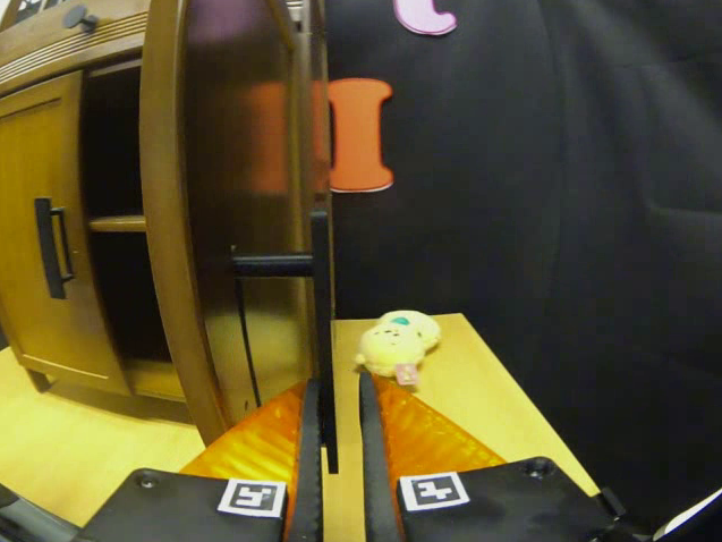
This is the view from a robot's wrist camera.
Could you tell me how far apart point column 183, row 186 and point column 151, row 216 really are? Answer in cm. Roughly 1.5 cm in a straight line.
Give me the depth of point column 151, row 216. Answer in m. 0.101 m, roughly.
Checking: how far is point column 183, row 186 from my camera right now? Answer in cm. Close to 10.2 cm.
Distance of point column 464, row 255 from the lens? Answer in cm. About 80.0 cm from the camera.
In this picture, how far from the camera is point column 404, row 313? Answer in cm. Depth: 56.9 cm.
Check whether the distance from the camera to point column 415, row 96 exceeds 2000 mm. No
